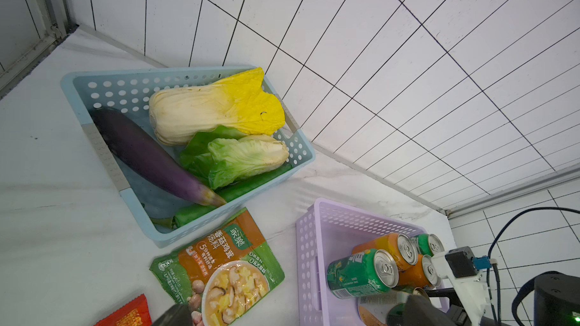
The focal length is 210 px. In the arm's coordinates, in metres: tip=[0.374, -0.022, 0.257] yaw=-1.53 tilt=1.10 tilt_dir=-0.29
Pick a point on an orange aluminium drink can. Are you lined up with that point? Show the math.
Orange aluminium drink can: pixel (394, 242)
Spot straight below the gripper: (184, 321)
Gap right in the picture ≈ 0.307 m
Gap up in the picture ≈ 0.115 m
Picture right, in the arm's axes = (cos(yaw), sin(yaw)) = (cos(-1.53), sin(-1.53)) = (0.041, -0.999)
Picture up, in the arm's axes = (-sin(yaw), cos(yaw)) = (0.999, 0.041)
Move = gap right × picture right + gap up × picture up = 0.307 × (0.041, -0.999) + 0.115 × (0.999, 0.041) = (0.127, -0.302) m
Target = tip + move = (0.374, -0.022) + (0.127, -0.302) = (0.501, -0.324) m
Distance to move = √(0.127² + (-0.302)²) = 0.328 m
Lined up (within 0.02 m)? 0.328 ≥ 0.02, so no
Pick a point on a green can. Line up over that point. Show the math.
Green can: pixel (362, 274)
Spot straight below the gripper: (184, 321)
Gap right in the picture ≈ 0.229 m
Gap up in the picture ≈ 0.060 m
Picture right, in the arm's axes = (cos(yaw), sin(yaw)) = (cos(-1.53), sin(-1.53)) = (0.041, -0.999)
Picture up, in the arm's axes = (-sin(yaw), cos(yaw)) = (0.999, 0.041)
Move = gap right × picture right + gap up × picture up = 0.229 × (0.041, -0.999) + 0.060 × (0.999, 0.041) = (0.069, -0.226) m
Target = tip + move = (0.374, -0.022) + (0.069, -0.226) = (0.443, -0.248) m
Distance to move = √(0.069² + (-0.226)²) = 0.236 m
Lined up before the move (within 0.02 m)? 0.236 ≥ 0.02, so no
